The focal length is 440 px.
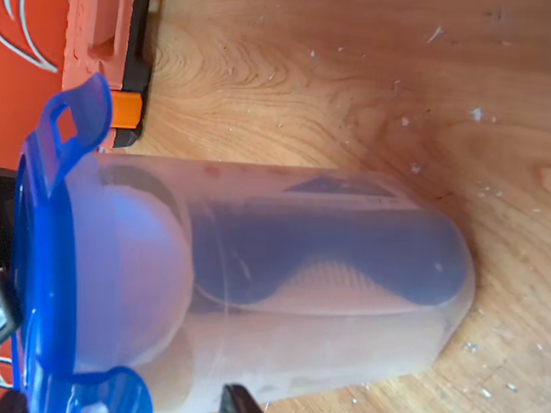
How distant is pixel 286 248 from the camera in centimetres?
14.1

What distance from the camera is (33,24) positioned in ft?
1.602

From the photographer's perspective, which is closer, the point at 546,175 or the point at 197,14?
the point at 546,175

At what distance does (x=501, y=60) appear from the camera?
0.174m

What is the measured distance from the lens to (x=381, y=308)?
0.160m

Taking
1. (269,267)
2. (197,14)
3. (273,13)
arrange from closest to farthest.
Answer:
(269,267), (273,13), (197,14)

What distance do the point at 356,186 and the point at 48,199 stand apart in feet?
0.378

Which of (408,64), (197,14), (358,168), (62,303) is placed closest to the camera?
(62,303)

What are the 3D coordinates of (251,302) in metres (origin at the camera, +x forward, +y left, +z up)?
(0.130, 0.008, -0.025)

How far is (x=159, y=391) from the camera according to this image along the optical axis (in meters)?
0.116

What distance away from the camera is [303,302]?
142 millimetres

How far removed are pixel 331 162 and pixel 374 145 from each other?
0.084ft

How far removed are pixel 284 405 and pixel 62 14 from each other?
0.489m

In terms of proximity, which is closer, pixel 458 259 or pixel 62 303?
pixel 62 303

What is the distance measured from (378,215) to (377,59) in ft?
0.245

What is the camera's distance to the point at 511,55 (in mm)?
171

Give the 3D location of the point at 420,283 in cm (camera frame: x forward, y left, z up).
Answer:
(16.9, -4.3, -2.2)

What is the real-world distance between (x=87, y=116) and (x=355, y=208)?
0.098m

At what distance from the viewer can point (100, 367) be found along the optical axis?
101 mm

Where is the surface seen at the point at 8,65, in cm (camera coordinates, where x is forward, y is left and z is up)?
(48.6, 33.3, 16.8)

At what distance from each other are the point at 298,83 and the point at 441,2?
0.080 meters

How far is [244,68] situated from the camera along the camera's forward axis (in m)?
0.292

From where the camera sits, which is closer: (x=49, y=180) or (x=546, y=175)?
(x=49, y=180)
